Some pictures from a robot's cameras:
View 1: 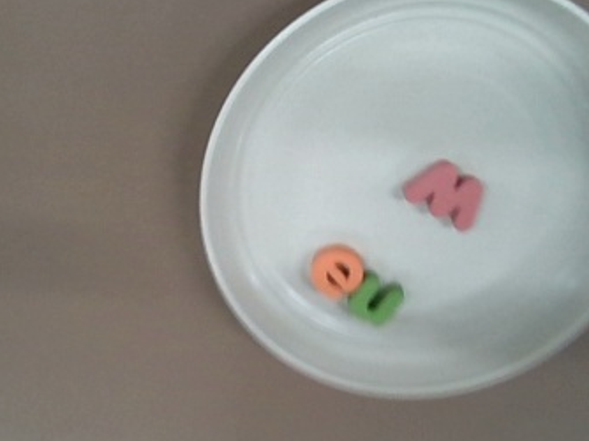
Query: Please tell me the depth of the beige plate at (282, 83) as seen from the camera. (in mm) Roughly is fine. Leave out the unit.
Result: 296
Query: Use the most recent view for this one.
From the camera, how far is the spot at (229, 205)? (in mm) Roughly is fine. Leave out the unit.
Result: 311
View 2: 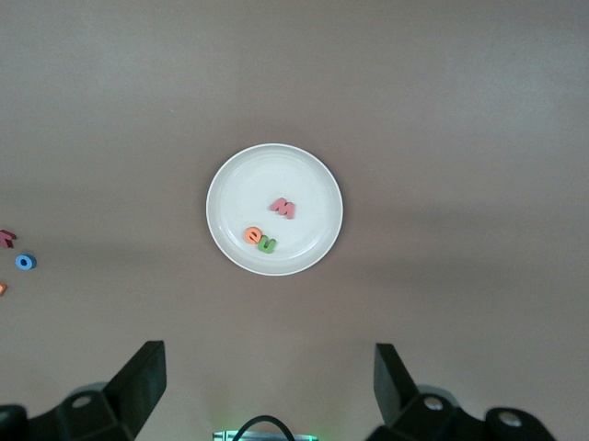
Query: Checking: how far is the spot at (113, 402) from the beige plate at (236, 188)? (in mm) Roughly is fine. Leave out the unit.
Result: 429
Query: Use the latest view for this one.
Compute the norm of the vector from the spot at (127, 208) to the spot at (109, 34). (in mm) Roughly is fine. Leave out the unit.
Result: 241
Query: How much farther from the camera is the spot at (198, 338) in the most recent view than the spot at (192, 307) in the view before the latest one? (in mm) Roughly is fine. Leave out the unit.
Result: 252
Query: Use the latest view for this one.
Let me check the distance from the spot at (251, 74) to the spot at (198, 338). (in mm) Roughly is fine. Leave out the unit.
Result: 429
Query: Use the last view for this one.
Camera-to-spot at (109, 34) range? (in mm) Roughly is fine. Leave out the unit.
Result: 477
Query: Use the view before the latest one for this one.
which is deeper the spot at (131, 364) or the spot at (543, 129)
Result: spot at (131, 364)
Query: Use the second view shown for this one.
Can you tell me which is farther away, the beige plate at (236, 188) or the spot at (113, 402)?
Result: beige plate at (236, 188)
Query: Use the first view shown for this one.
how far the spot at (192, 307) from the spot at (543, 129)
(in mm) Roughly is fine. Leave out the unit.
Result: 187
